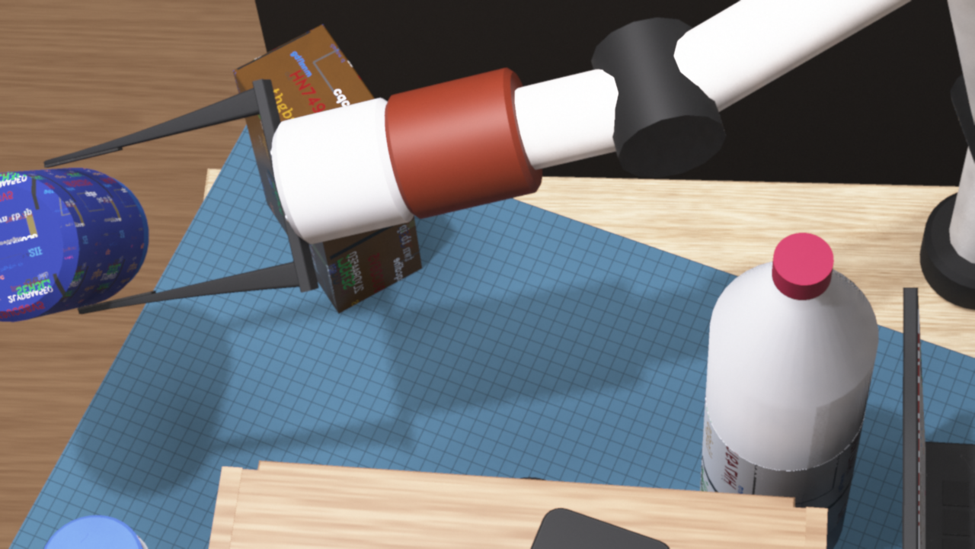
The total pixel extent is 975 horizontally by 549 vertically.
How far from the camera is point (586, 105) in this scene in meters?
1.219

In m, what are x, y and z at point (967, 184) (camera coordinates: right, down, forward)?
(0.288, -0.054, 1.443)

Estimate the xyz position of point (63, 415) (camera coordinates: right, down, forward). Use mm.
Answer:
(-425, 141, 2418)

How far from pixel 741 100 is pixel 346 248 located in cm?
52.5

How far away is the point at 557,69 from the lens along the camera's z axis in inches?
74.25

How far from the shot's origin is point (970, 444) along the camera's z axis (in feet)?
4.817

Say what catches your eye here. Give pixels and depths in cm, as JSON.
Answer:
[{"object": "bottle", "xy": [789, 381], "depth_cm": 123.2}]

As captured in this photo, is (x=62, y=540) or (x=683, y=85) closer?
(x=683, y=85)

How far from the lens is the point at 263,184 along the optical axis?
1564 millimetres

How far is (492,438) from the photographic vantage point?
1.498 m

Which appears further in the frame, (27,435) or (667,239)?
(27,435)

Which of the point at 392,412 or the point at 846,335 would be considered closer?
the point at 846,335

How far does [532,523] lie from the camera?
1.284 metres

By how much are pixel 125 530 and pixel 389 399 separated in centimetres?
22.5

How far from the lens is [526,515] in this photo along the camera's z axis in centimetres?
128.6

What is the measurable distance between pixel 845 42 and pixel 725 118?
0.140m

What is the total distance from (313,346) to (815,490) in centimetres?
36.1

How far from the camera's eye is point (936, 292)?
1.527 metres
